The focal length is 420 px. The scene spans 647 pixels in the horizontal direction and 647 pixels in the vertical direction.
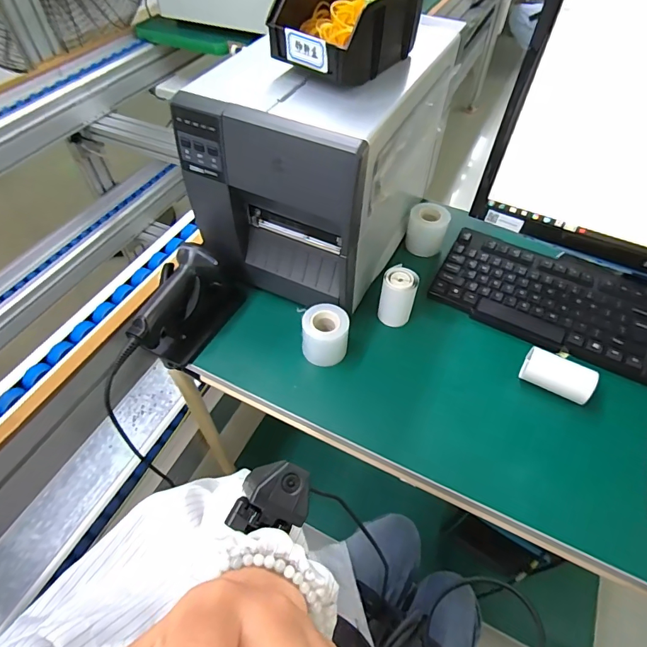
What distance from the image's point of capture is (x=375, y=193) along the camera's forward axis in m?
0.473

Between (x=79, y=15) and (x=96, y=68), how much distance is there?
19.03 inches

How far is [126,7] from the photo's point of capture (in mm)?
1500

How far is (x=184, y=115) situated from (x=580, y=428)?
587 millimetres

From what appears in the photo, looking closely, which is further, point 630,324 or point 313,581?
point 630,324

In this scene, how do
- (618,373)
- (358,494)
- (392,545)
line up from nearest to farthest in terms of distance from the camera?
1. (618,373)
2. (392,545)
3. (358,494)

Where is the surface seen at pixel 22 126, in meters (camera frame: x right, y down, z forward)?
(-0.659, -0.431, 0.914)

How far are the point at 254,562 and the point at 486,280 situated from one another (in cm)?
52.9

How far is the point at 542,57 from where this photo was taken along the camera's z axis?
18.79 inches

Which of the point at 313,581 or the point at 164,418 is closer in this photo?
the point at 313,581

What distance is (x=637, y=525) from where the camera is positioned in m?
0.437

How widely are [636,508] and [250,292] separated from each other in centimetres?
53.5

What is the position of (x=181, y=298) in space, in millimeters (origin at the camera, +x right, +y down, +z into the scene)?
(-182, -32, 531)

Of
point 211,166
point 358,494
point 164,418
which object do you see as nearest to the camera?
point 211,166

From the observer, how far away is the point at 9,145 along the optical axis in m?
0.890

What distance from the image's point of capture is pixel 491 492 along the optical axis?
483 millimetres

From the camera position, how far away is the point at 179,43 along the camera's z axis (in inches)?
51.01

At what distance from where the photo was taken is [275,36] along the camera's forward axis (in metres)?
0.444

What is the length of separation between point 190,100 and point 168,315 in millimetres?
245

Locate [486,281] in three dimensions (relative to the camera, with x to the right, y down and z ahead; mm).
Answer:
(240, -61, 618)

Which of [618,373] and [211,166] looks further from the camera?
[618,373]

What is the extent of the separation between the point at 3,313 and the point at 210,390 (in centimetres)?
57.4

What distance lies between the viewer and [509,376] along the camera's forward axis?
0.552m
